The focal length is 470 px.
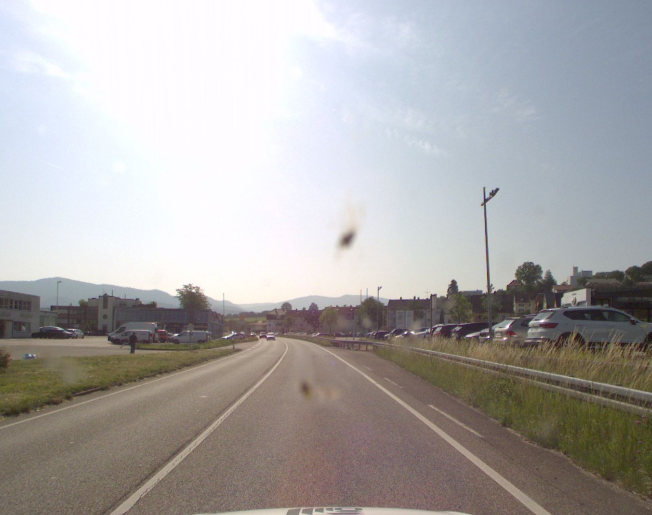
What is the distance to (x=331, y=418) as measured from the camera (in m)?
8.04

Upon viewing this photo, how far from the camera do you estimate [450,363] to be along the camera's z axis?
13754 mm

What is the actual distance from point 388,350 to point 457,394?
20.2 meters

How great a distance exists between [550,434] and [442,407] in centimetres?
324

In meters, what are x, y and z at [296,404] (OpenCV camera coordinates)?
(-0.64, 3.14, 9.75)

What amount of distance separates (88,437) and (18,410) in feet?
10.9

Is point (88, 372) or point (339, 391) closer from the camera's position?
point (339, 391)

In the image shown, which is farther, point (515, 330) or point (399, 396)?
point (515, 330)

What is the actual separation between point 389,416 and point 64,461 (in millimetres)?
5221

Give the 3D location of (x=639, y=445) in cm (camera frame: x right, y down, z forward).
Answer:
(298, 176, 427)

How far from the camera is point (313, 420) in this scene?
785cm

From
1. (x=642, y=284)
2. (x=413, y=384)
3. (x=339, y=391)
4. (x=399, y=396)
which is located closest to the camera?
(x=399, y=396)

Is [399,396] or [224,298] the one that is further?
[224,298]

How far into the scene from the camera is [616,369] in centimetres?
767

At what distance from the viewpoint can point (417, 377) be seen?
15871 millimetres

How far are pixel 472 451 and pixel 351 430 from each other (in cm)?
202

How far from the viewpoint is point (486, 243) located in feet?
57.2

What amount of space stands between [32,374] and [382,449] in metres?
13.7

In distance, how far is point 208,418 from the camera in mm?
8194

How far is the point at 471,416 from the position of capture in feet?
26.9

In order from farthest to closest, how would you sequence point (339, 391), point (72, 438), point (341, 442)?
point (339, 391), point (72, 438), point (341, 442)

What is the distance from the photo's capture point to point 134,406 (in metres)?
9.94

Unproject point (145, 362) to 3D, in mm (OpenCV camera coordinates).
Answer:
(-8503, 4882, 21354)
